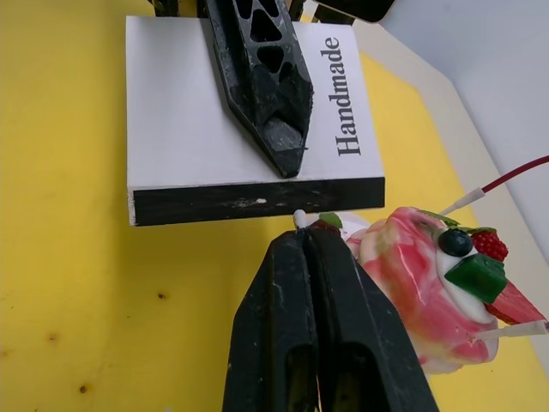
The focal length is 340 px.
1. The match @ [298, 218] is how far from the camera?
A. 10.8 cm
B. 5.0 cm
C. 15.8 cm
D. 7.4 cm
A
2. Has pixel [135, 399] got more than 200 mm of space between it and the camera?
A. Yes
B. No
B
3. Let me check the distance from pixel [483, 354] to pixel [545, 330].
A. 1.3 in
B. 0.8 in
A
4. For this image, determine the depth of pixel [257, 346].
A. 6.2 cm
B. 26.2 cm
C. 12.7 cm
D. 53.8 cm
A
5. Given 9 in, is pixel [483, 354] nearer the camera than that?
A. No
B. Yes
B
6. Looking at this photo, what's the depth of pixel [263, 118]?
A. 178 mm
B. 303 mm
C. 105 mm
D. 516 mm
C
